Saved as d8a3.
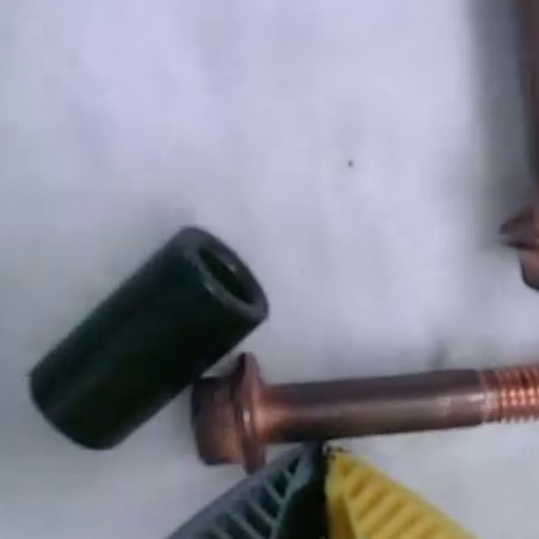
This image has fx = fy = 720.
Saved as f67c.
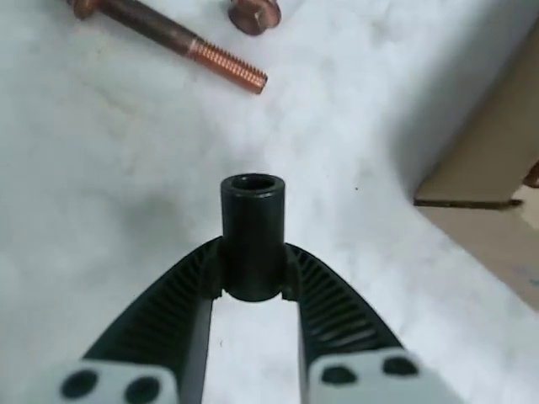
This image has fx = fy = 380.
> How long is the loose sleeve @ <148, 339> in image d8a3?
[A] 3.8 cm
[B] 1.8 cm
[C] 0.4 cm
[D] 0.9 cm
A
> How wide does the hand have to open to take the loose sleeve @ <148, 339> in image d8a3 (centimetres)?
1.8 cm
